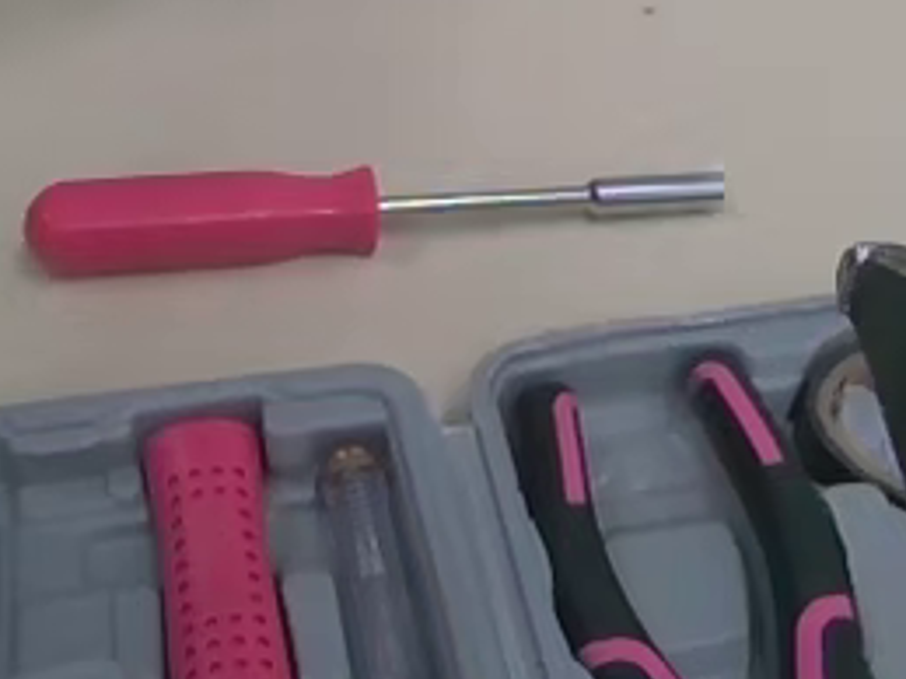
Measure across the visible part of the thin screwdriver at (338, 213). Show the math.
Physical size ~ 17.0 cm
Edges: (25, 230), (720, 193)
Size in the image = sqrt((720 - 25)**2 + (230 - 193)**2) = 696 px
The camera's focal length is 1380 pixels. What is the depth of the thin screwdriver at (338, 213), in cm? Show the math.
Depth = focal length * physical size / size in the image = 1380 * 17.0 / 696 = 33.7 cm
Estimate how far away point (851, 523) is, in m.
0.27
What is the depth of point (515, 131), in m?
0.36
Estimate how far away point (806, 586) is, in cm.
24.8
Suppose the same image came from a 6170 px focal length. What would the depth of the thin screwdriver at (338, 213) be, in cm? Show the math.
Depth = focal length * physical size / size in the image = 6170 * 17.0 / 696 = 150.7 cm
